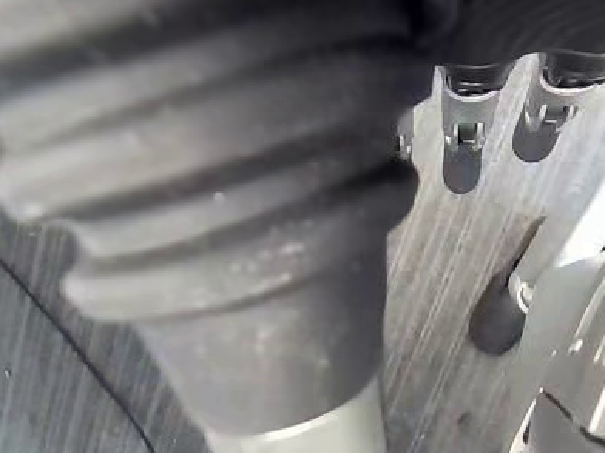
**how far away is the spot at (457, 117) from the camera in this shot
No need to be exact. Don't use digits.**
one hundred ninety-two millimetres

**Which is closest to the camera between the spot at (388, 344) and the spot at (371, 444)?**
the spot at (371, 444)

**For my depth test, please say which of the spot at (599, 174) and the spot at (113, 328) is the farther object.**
the spot at (113, 328)

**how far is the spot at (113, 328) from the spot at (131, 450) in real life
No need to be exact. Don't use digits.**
two hundred four millimetres

